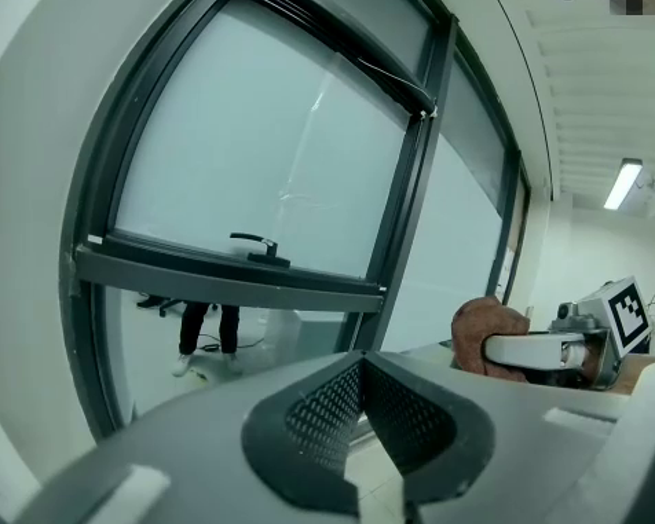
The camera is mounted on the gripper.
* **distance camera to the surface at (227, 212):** 53.2 cm
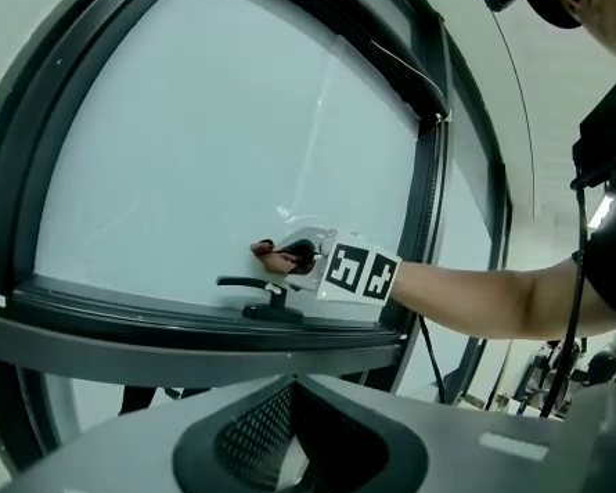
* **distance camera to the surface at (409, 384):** 82.9 cm
